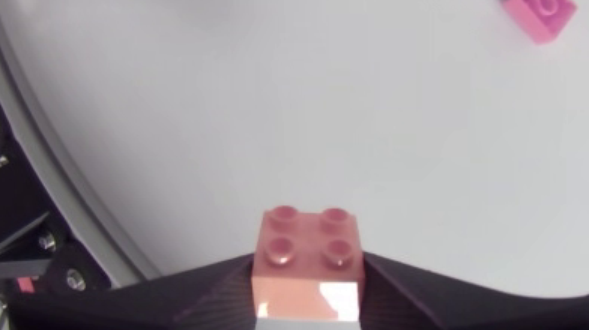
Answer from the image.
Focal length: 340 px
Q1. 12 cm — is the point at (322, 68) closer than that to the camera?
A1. No.

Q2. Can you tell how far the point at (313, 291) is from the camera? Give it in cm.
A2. About 8.8 cm.

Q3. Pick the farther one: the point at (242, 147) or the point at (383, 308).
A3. The point at (242, 147).

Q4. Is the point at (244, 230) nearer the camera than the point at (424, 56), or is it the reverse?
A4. The point at (424, 56).

